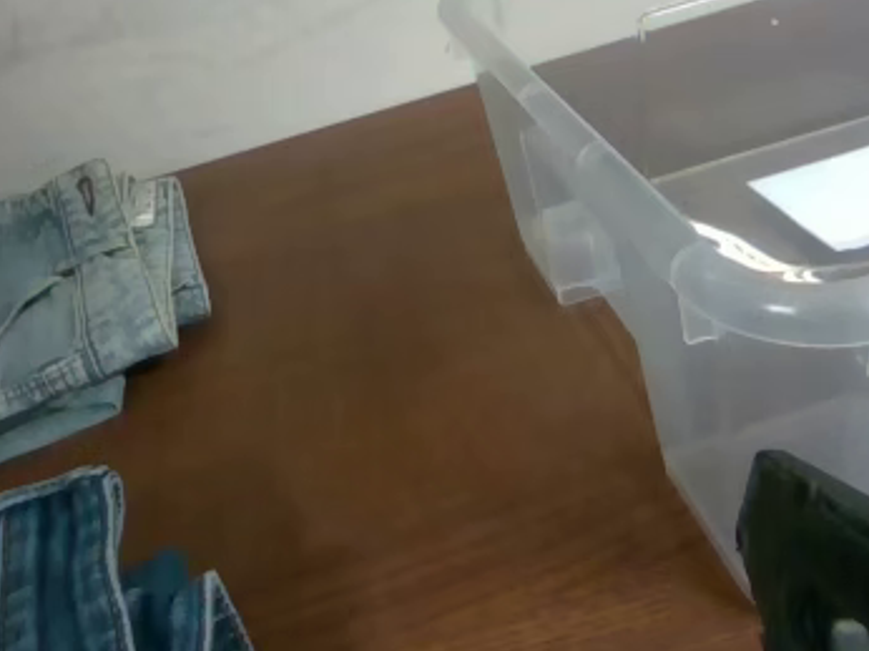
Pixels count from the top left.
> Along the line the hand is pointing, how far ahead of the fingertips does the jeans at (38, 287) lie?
Something like 333 millimeters.
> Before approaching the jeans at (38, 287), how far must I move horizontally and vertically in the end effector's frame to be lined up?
The gripper should go 181 millimeters to the left and 176 millimeters down.
